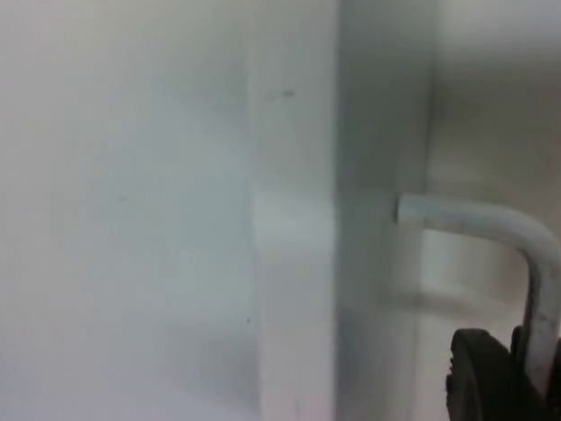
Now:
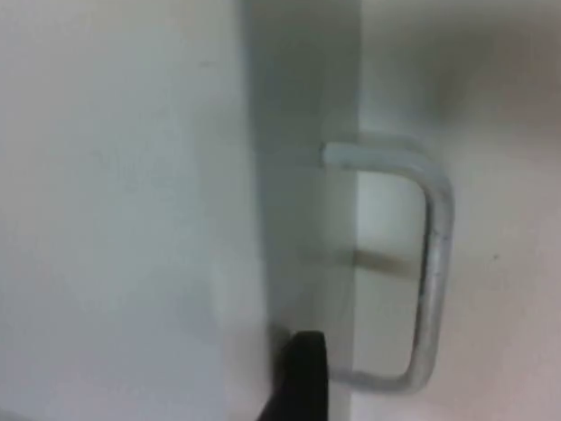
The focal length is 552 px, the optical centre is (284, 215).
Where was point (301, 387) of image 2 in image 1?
on the gripper
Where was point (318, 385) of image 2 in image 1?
on the gripper
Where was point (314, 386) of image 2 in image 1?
on the gripper
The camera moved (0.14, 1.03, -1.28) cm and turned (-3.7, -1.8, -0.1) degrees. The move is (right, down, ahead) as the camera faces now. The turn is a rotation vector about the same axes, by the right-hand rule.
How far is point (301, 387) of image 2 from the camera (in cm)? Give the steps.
Match in image 1: it moves with the camera, so can't triangulate
Depth by eye: about 9.2 cm
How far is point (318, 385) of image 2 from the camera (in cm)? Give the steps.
Match in image 1: it moves with the camera, so can't triangulate
Depth by eye: about 9.3 cm
